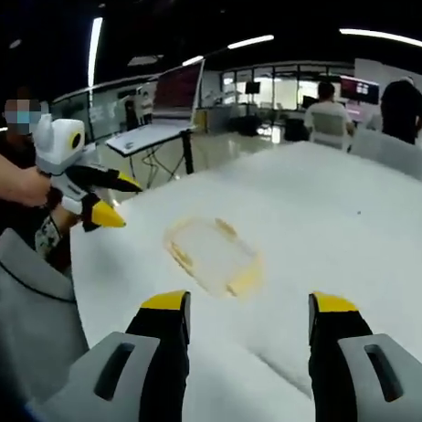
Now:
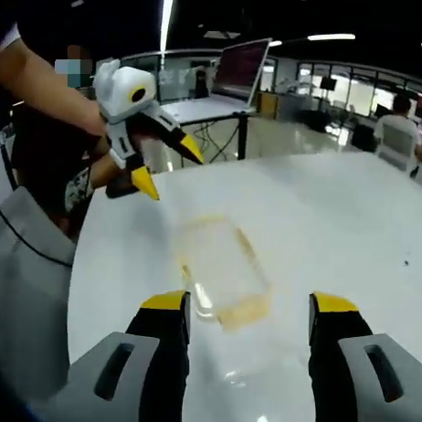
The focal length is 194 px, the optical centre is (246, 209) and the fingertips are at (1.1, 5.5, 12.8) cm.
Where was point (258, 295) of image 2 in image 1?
[250, 265]
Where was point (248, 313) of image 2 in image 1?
[247, 279]
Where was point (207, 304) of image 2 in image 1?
[212, 282]
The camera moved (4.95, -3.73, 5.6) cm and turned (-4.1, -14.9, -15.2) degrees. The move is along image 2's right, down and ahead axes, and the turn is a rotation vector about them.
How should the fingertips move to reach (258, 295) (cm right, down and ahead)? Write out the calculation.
Match in image 1: (250, 265)
Lens distortion: too large to triangulate
Estimated depth ≈ 23.7 cm
Right of the camera ≈ 1.5 cm
Down from the camera ≈ 11.3 cm
From the fingertips = (right, down, depth) - fingertips = (1.5, 11.3, 23.7) - (1.1, 5.5, 12.8) = (0.4, 5.8, 10.9) cm
Between the fingers? no
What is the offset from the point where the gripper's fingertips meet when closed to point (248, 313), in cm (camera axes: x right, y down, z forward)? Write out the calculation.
Match in image 1: (247, 279)
Lens distortion: too large to triangulate
Estimated depth ≈ 21.2 cm
Right of the camera ≈ 0.2 cm
Down from the camera ≈ 12.6 cm
From the fingertips = (right, down, depth) - fingertips = (0.2, 12.6, 21.2) - (1.1, 5.5, 12.8) = (-0.9, 7.1, 8.4) cm
Between the fingers? no
